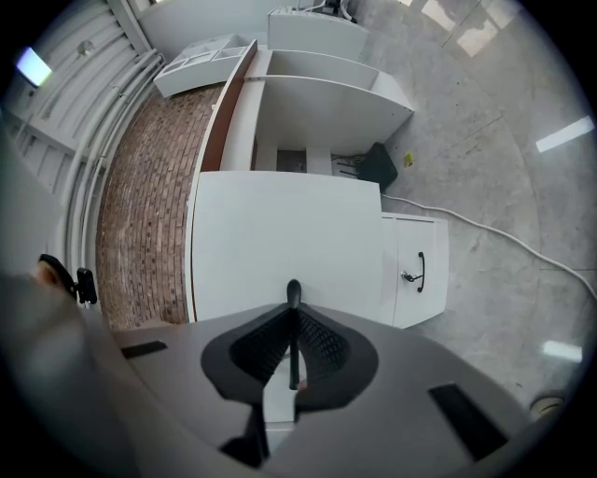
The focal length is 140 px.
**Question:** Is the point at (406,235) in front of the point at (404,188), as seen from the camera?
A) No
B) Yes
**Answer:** B) Yes

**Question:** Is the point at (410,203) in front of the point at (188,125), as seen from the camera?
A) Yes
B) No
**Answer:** A) Yes

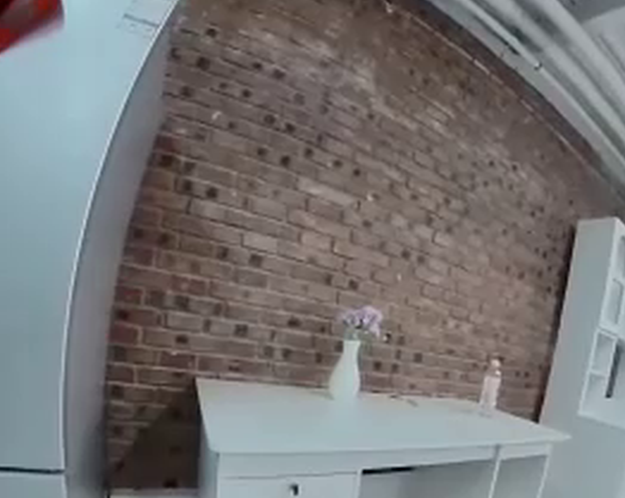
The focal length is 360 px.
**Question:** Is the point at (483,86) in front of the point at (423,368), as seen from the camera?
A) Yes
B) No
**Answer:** B) No

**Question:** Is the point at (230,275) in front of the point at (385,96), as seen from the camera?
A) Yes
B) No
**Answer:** A) Yes

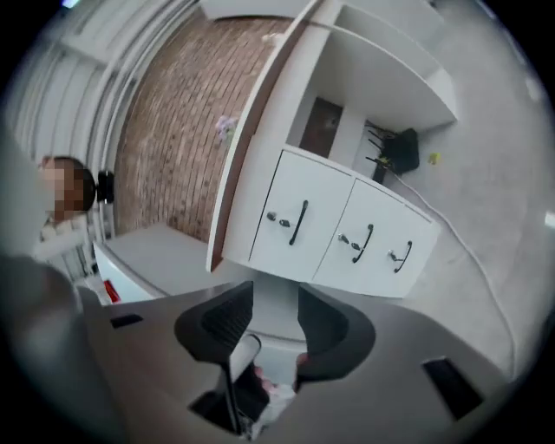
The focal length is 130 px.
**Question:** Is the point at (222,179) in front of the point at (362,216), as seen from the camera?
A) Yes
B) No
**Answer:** A) Yes

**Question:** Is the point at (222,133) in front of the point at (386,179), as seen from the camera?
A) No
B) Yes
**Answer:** B) Yes

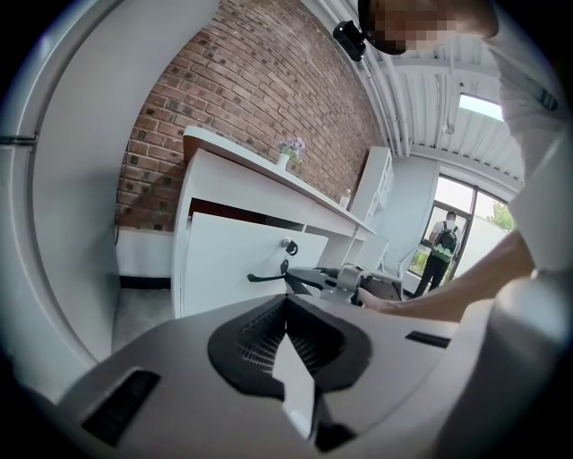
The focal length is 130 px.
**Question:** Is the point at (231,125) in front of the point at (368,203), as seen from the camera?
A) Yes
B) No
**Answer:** A) Yes

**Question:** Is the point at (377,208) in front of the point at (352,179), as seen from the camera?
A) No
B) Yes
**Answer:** A) No

